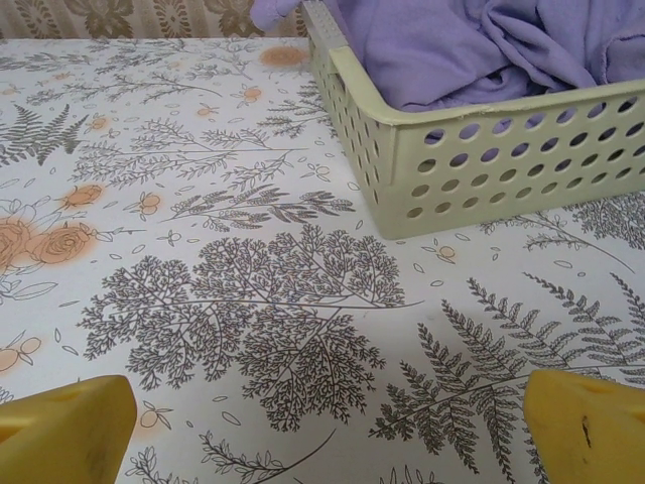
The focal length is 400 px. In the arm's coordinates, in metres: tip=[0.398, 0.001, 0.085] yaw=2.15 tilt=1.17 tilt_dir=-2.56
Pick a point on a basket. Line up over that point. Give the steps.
Basket: pixel (446, 168)
Where the gripper would land: (334, 463)
Offset right in the picture ≈ 0.053 m
Offset up in the picture ≈ 0.105 m
Picture right, in the arm's axes = (cos(yaw), sin(yaw)) = (cos(2.15), sin(2.15)) = (-0.547, 0.837)
Picture up, in the arm's axes = (-sin(yaw), cos(yaw)) = (-0.837, -0.547)
Move = offset right × picture right + offset up × picture up = 0.053 × (-0.547, 0.837) + 0.105 × (-0.837, -0.547) = (-0.117, -0.013) m
Target = tip + move = (0.398, 0.001) + (-0.117, -0.013) = (0.281, -0.012) m
Length of the move = √((-0.117)² + (-0.013)²) = 0.118 m
Lined up before the move (within 0.02 m)? 0.118 ≥ 0.02, so no
